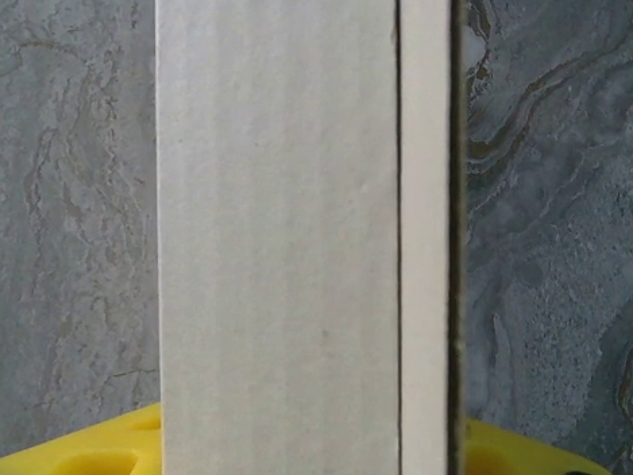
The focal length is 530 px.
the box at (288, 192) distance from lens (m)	0.059
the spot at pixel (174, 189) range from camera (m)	0.060
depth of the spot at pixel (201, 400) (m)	0.062
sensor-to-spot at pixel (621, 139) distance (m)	0.244
